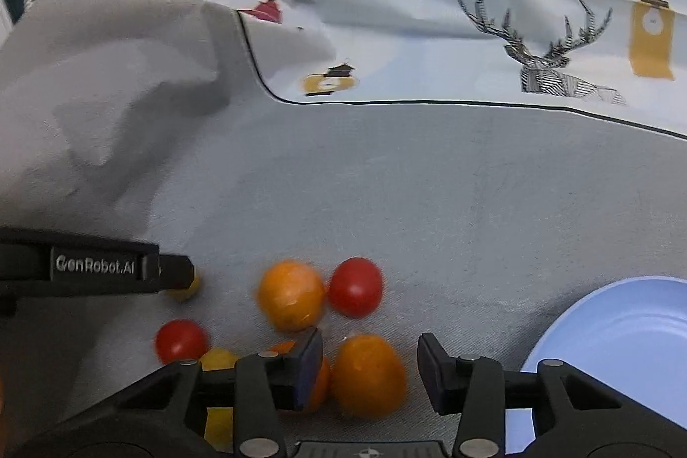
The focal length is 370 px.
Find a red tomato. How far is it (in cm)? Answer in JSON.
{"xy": [355, 287], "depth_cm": 20.0}
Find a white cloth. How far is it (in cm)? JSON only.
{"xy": [524, 33], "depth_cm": 36.2}
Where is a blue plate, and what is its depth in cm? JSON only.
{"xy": [648, 332], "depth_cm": 16.8}
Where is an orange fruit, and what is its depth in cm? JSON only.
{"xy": [369, 382], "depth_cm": 16.1}
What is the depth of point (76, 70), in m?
0.188
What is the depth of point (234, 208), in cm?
27.9
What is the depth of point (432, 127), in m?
0.315
